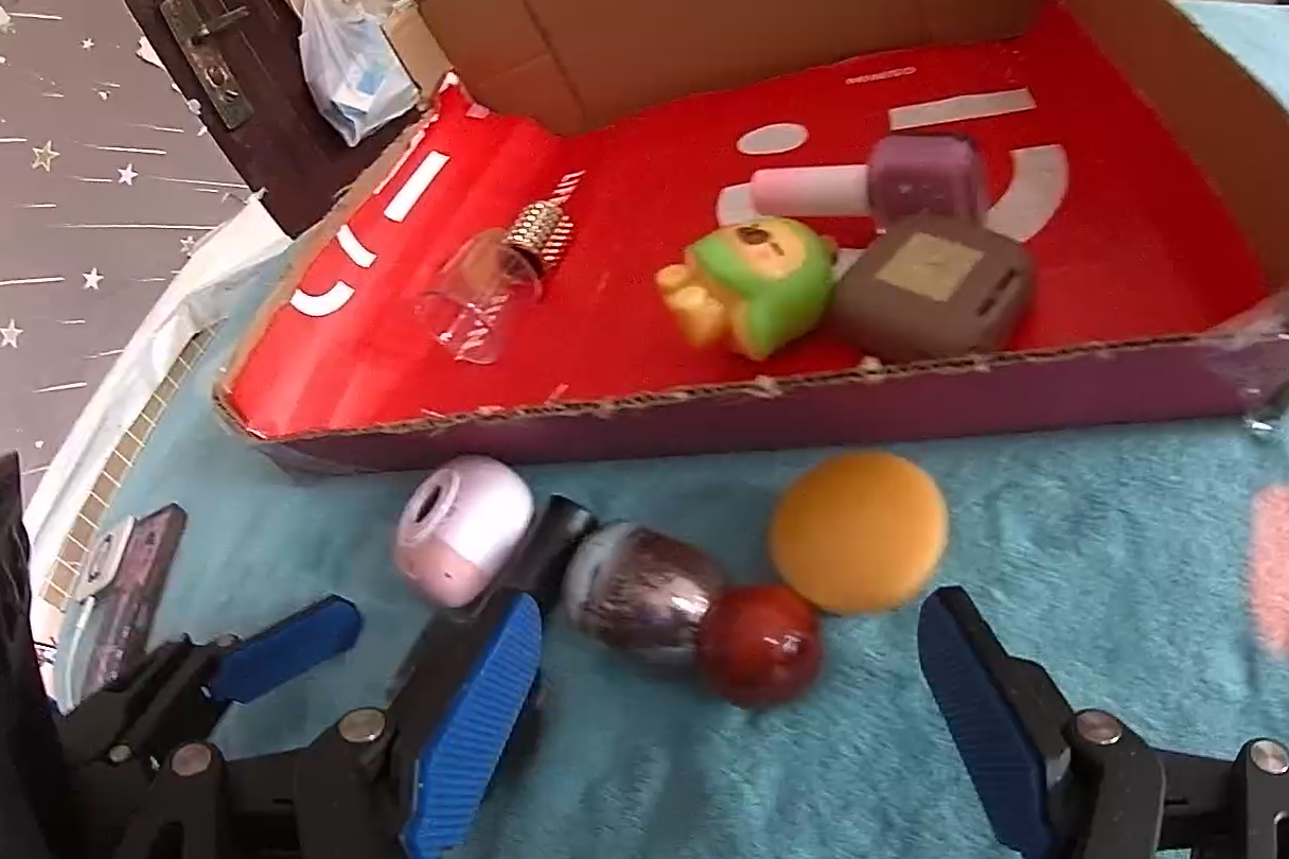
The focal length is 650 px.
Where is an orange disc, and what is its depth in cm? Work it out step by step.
Location: (861, 526)
Opposite edges: (770, 532), (947, 532)
Size in pixels = 947 − 770 = 177 px
Real size ≈ 3.8 cm
Distance from the camera = focal length × real size / size in pixels = 650 × 3.8 / 177 = 14.0 cm
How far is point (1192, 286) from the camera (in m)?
0.139
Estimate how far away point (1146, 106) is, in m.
0.166
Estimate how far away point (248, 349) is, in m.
0.224
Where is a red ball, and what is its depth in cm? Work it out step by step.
Location: (761, 636)
Opposite edges: (696, 649), (821, 643)
Size in pixels = √((821 − 696)² + (649 − 643)²) = 125 px
Real size ≈ 2.5 cm
Distance from the camera = focal length × real size / size in pixels = 650 × 2.5 / 125 = 13.0 cm
